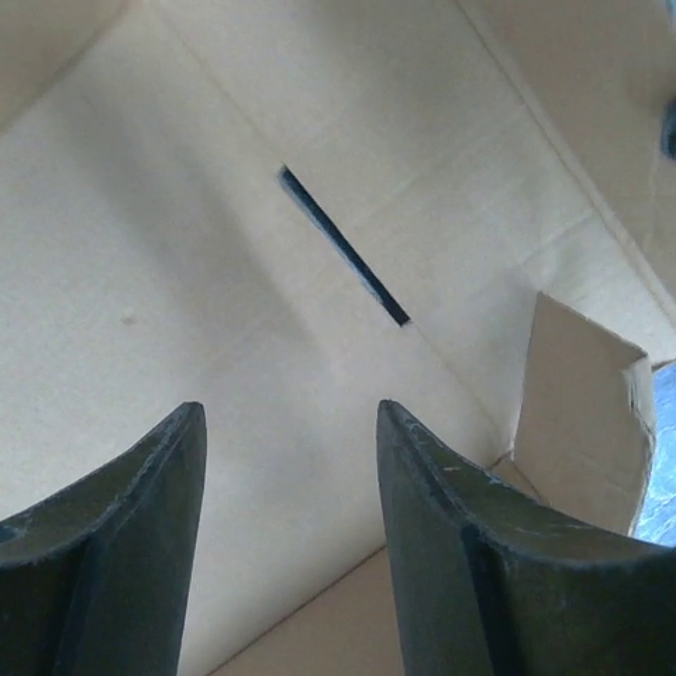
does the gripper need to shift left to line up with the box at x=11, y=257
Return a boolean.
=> True
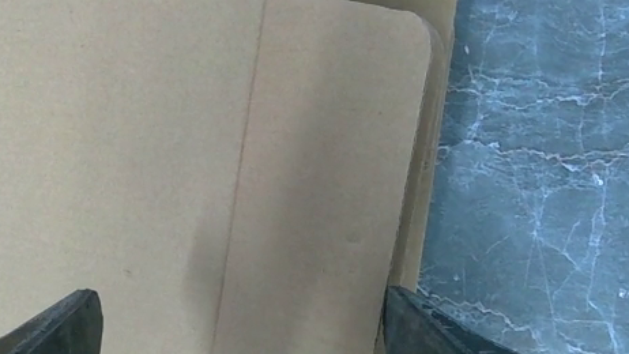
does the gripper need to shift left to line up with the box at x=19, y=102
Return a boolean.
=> True
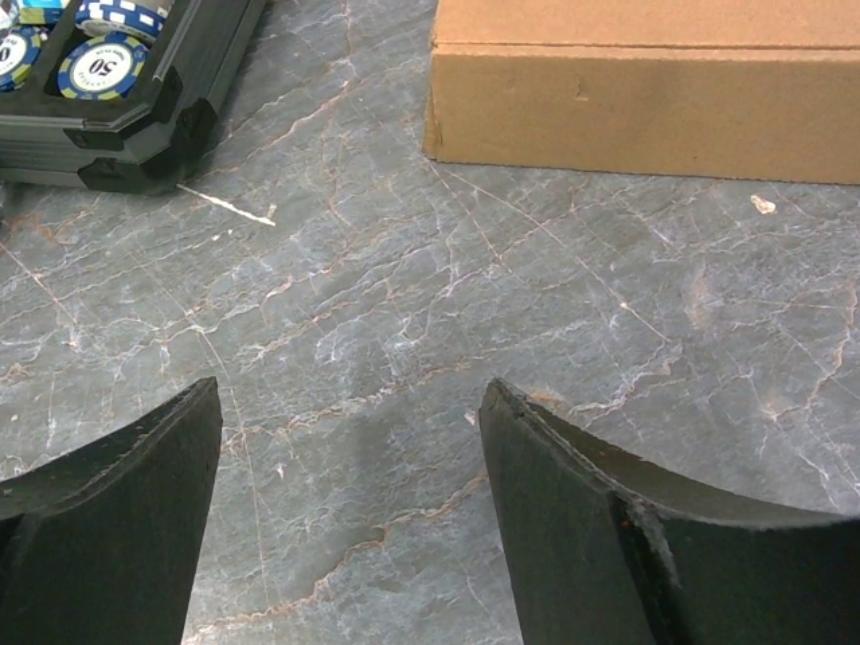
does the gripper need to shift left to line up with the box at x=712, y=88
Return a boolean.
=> False
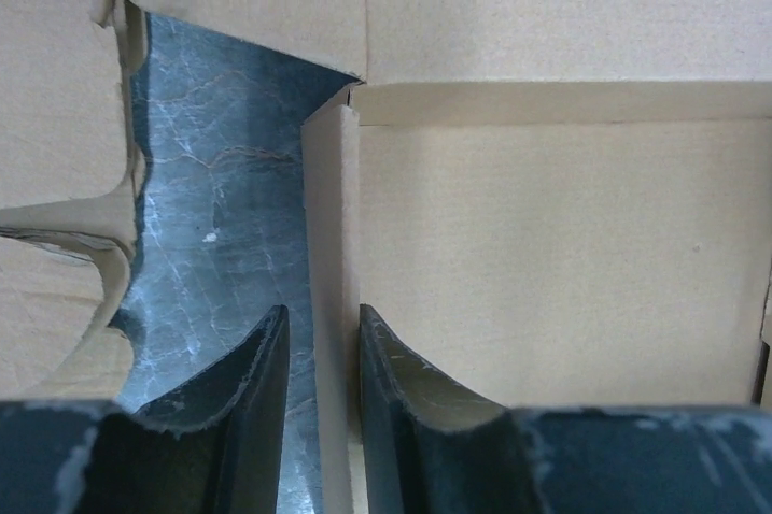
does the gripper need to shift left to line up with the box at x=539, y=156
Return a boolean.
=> False
